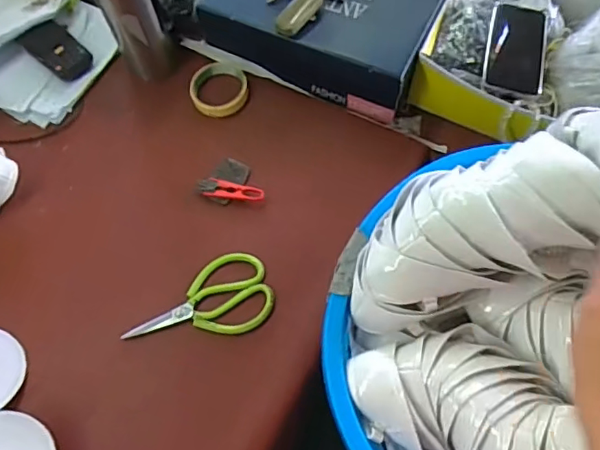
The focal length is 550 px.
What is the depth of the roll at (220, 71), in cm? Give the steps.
Opposite edges: (188, 90), (249, 90)
Real size ≈ 9.3 cm
Size in pixels = 249 - 188 = 61 px
Distance = focal length * real size / size in pixels = 550 * 9.3 / 61 = 83.9 cm
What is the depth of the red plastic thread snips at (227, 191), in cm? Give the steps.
Opposite edges: (199, 185), (264, 197)
Real size ≈ 9.1 cm
Size in pixels = sqrt((264 - 199)^2 + (197 - 185)^2) = 66 px
Distance = focal length * real size / size in pixels = 550 * 9.1 / 66 = 75.8 cm
